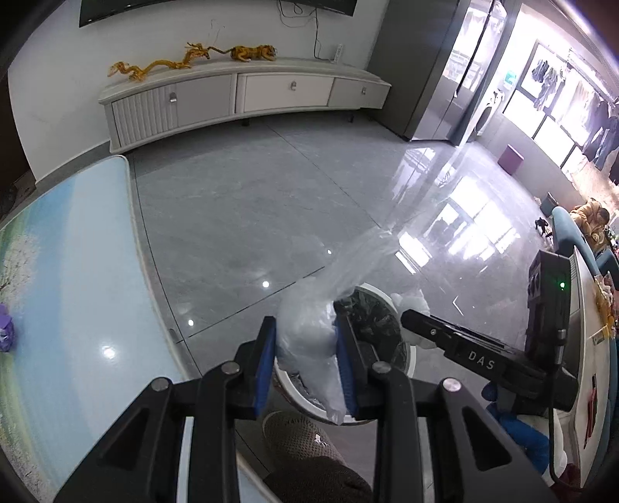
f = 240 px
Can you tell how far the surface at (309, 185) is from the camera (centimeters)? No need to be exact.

About 98 cm.

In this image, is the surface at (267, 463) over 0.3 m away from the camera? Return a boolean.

True

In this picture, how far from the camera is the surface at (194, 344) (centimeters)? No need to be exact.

About 54 cm.

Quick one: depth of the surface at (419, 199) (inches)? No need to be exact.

About 44 in.

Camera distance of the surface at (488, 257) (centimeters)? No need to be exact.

About 101 cm.

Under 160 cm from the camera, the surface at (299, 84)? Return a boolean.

True

